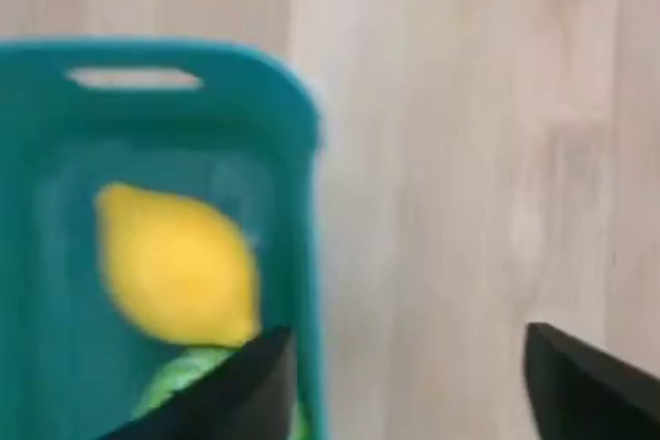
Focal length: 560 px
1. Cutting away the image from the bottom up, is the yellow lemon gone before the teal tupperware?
No.
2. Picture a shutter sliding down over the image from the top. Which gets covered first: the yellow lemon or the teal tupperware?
The yellow lemon.
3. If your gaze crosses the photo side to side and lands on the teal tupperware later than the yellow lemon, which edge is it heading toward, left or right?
Left.
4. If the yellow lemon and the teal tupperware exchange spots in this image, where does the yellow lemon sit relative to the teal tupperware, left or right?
Left.
